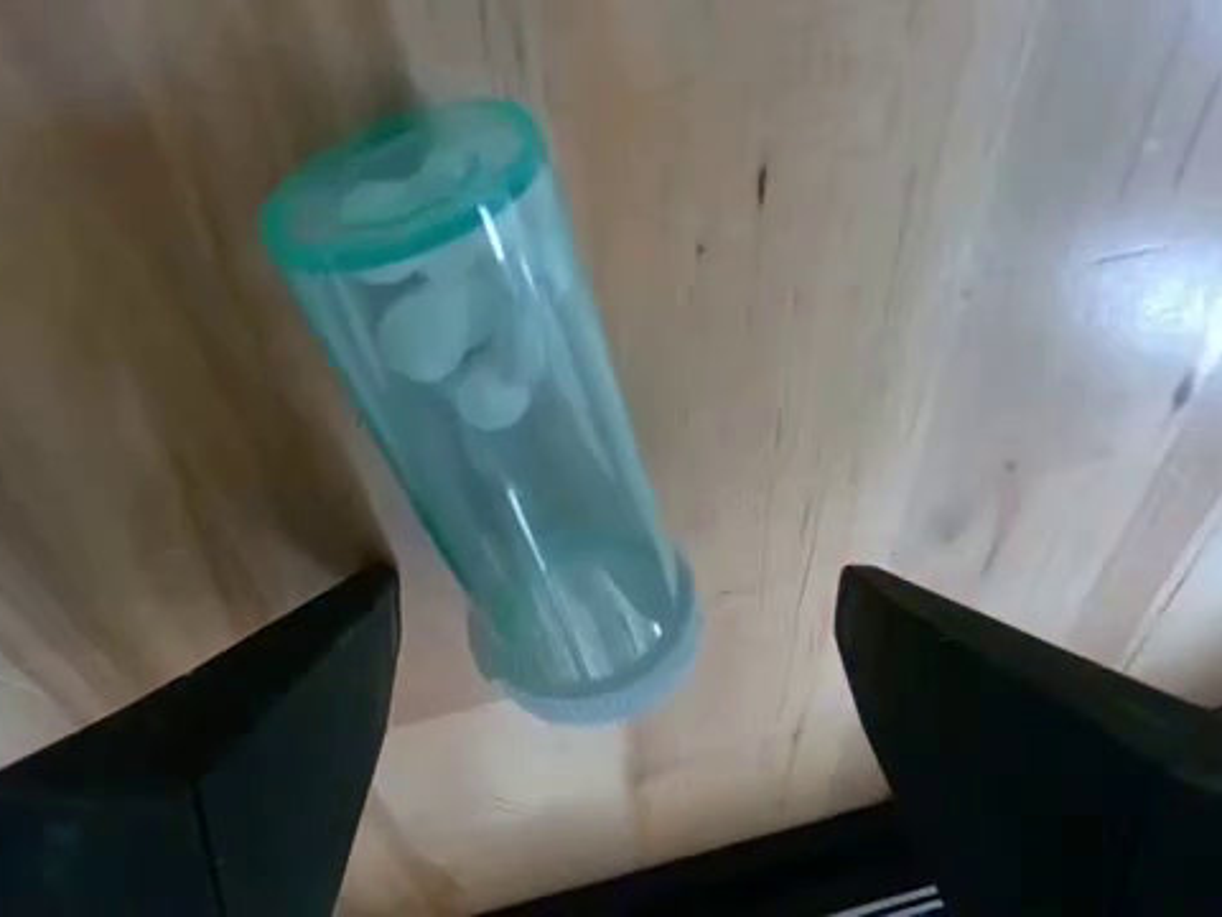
[request] Edge to edge, how wide is the small bottle located at (416, 233)?
[reply] 23 mm
[request] Depth to the small bottle located at (416, 233), please.
[reply] 61 mm
